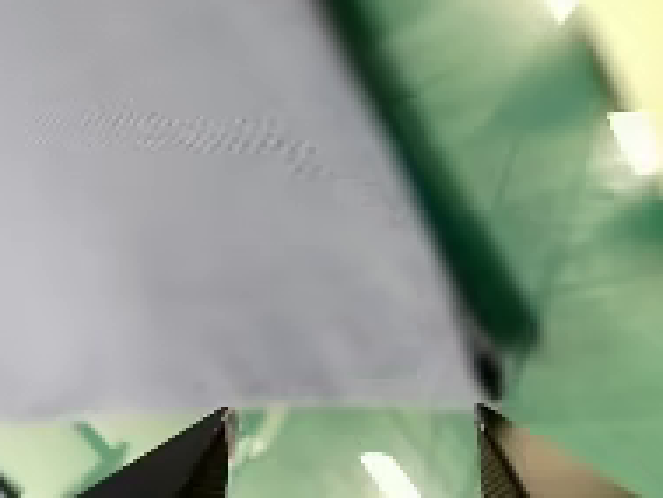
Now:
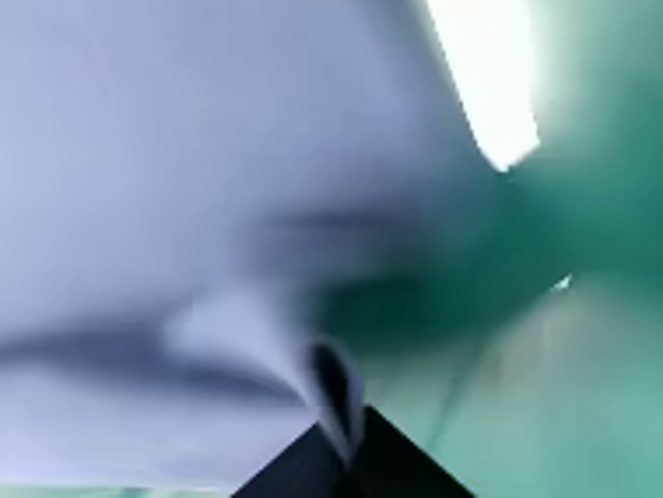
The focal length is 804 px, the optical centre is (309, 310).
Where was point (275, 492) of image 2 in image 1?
on the gripper
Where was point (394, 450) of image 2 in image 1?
on the gripper
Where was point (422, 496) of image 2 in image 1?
on the gripper
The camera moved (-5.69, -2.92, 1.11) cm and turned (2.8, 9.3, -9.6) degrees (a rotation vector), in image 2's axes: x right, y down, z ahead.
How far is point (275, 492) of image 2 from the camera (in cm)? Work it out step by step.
Match in image 1: it moves with the camera, so can't triangulate
Estimated depth ≈ 12.3 cm
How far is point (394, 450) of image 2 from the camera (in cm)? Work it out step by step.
Match in image 1: it moves with the camera, so can't triangulate
Estimated depth ≈ 14.2 cm
